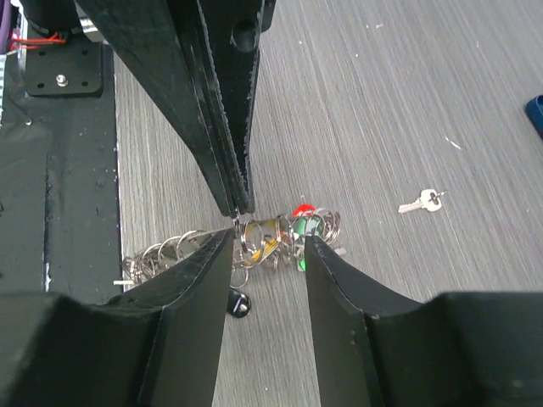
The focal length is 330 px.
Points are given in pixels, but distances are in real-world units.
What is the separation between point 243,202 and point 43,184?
248mm

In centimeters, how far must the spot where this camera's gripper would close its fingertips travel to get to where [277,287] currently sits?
16.2

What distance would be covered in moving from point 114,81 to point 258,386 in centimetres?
32.6

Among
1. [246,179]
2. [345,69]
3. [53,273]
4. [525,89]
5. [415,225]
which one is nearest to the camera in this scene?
[246,179]

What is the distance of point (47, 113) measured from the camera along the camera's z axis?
32.0cm

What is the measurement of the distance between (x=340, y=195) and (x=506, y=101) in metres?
0.277

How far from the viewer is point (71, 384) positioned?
0.038m

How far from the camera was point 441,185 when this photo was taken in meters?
0.366

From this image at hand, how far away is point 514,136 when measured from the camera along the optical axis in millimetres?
408

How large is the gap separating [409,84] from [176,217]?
320 mm

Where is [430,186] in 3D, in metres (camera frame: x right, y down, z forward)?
(0.173, -0.018, 0.363)

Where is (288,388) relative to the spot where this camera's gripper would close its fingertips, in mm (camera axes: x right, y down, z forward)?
(16, 136, 125)

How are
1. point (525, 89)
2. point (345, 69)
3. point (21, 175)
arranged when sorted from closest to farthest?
point (21, 175), point (345, 69), point (525, 89)

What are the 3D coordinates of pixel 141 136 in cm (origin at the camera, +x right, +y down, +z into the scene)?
(-13.1, -6.7, 33.0)

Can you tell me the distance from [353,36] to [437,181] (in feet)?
0.697

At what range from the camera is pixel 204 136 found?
0.379 feet

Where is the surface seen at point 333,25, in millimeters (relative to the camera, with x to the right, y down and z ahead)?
(78, -228, 423)

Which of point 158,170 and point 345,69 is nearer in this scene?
point 158,170

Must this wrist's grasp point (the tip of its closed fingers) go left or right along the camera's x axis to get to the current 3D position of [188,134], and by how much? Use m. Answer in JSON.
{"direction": "left", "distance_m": 0.026}

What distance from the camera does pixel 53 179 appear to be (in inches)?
11.82

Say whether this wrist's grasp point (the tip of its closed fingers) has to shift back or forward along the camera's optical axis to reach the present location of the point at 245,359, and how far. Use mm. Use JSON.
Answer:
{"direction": "forward", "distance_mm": 127}

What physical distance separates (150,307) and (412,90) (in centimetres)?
42.2

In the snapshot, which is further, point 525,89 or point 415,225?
point 525,89

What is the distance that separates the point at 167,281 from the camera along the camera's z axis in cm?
9.1

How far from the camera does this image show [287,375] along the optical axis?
27.7 cm

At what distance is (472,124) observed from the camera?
404mm

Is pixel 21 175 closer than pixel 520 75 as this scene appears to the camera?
Yes
